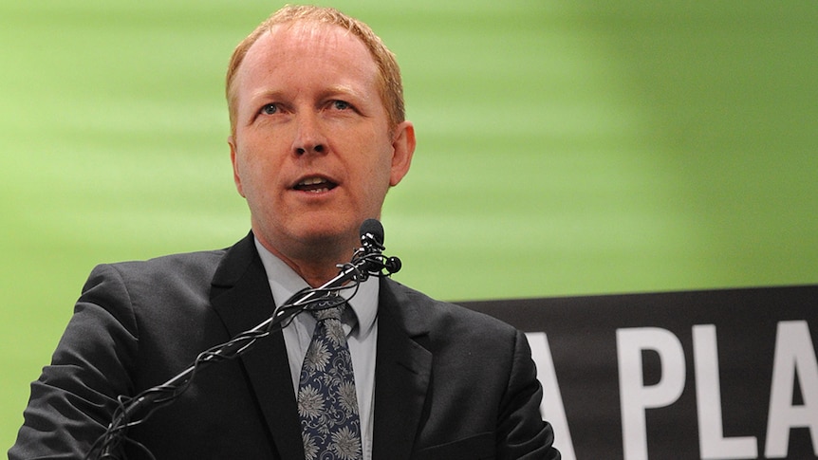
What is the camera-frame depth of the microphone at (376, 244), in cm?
422.5
